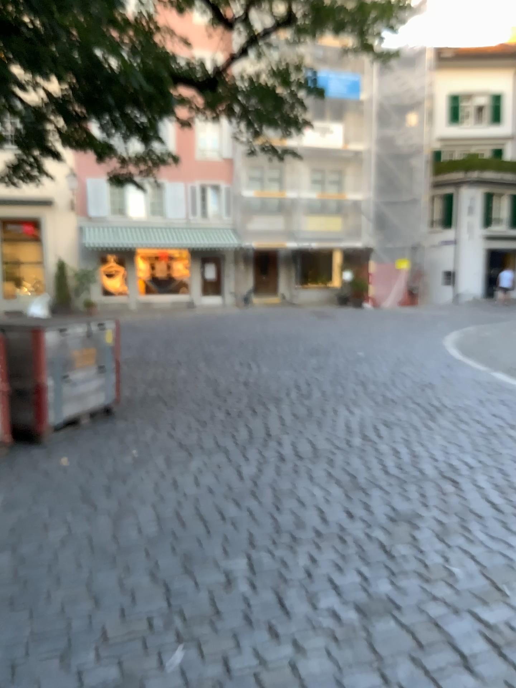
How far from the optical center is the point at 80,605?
247 cm

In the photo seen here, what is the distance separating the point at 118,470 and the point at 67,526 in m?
0.95

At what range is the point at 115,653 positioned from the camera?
2148mm

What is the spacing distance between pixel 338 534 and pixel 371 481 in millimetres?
904

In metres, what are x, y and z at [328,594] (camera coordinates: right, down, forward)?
(0.31, 1.13, 2.53)

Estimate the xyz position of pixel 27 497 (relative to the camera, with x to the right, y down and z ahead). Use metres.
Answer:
(-1.47, 1.03, 3.68)

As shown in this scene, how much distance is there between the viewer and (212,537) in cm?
312

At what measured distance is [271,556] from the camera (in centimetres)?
289

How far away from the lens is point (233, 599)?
98.5 inches

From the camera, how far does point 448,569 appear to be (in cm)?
273

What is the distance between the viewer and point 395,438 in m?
4.98

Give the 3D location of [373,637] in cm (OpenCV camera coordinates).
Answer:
(45, 116, 222)

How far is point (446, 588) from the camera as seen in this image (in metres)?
2.57

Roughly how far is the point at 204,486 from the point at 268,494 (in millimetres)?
458

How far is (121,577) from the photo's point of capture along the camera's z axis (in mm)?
2701
